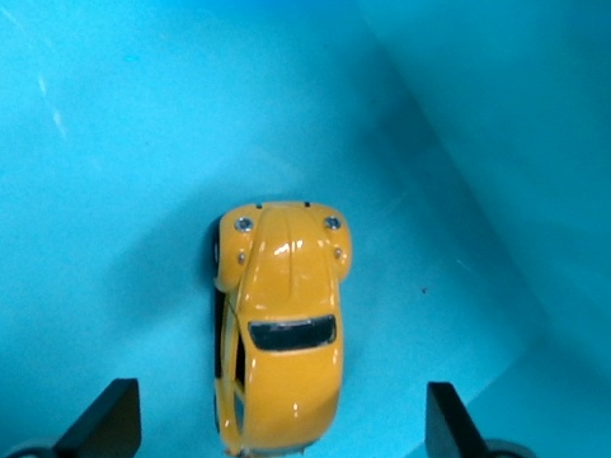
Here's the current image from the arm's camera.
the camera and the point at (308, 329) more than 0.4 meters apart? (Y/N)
N
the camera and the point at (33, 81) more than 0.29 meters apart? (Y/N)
N
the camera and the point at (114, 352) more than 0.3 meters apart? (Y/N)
N
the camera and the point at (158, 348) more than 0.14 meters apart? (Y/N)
Y
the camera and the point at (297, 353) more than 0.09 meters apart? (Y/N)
Y
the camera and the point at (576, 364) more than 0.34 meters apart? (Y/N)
N
